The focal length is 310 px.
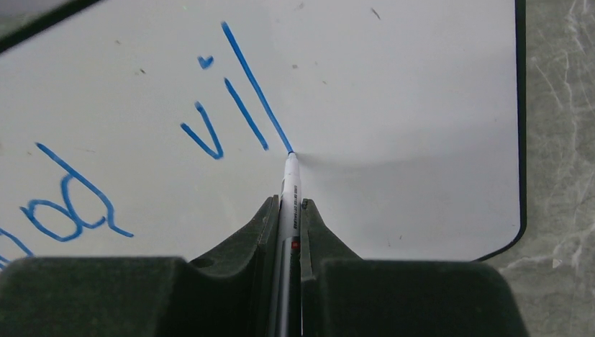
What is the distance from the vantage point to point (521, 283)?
0.923ft

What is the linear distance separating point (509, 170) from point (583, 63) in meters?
0.196

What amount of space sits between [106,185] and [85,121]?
0.041 meters

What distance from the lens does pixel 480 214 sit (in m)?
0.256

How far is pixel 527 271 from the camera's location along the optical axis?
11.14 inches

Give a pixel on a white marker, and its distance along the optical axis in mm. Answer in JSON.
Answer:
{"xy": [290, 192], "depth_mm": 141}

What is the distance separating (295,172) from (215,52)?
2.85 inches

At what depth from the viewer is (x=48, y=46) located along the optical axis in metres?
0.142

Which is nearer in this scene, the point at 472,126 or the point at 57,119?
the point at 57,119

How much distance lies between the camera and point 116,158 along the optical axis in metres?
0.176

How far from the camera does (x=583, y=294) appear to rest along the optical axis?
26.8 cm

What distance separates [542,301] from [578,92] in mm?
216

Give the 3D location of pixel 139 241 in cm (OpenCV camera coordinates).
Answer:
(-10.5, 4.9, 20.9)

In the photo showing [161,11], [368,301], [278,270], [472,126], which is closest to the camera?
[368,301]

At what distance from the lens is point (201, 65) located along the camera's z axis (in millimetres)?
156

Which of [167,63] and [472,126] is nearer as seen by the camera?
[167,63]

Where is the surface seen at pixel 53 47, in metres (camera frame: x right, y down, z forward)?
(-0.111, -0.055, 0.142)

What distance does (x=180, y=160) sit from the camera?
18.4 centimetres
